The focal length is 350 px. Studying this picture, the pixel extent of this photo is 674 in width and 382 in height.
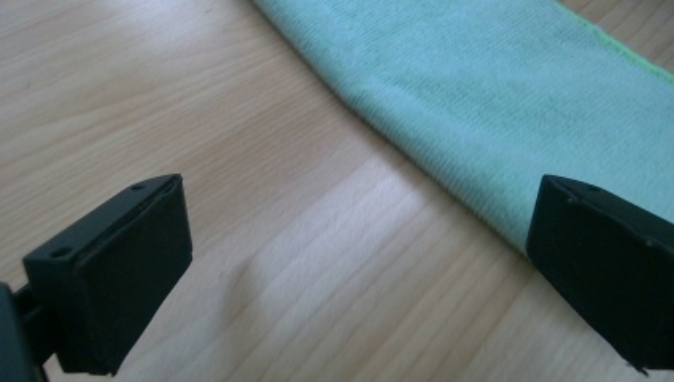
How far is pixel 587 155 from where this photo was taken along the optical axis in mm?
140

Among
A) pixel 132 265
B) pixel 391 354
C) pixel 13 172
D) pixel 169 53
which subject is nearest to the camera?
pixel 132 265

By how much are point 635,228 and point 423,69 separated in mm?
116

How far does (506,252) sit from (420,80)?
8.0cm

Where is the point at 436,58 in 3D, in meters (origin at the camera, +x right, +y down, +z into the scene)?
(0.046, -0.062, 0.159)

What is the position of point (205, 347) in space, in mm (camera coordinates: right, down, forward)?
(-43, 51, 113)

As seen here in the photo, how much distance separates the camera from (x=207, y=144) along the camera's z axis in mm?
147

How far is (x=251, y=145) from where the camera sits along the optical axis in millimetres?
147

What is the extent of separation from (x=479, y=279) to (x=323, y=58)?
0.115 m

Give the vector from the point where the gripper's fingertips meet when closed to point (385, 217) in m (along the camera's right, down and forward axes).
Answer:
(0.009, 0.008, 0.022)

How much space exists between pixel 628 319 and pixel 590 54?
6.08 inches

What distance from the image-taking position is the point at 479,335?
0.380 feet

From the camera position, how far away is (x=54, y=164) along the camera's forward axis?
141mm

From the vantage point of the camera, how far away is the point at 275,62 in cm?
16.8

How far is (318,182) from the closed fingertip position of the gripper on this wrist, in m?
0.034

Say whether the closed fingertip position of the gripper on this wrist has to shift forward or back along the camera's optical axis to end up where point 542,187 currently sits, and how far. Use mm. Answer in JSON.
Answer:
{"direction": "back", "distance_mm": 34}

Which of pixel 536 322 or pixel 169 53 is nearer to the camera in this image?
pixel 536 322

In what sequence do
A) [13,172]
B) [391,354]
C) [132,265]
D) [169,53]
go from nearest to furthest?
[132,265]
[391,354]
[13,172]
[169,53]

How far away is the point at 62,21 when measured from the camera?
0.178m

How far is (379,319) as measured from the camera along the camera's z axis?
11.7 centimetres

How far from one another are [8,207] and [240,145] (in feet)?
0.298

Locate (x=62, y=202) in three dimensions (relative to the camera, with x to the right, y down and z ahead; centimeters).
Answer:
(-10.7, 0.5, 13.4)

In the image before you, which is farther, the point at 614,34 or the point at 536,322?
the point at 614,34

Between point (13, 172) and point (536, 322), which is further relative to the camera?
point (13, 172)

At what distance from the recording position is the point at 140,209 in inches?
2.70

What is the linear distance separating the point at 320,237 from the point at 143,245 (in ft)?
0.228

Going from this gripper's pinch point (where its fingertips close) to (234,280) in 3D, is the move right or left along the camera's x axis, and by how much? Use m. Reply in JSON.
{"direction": "left", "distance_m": 0.046}
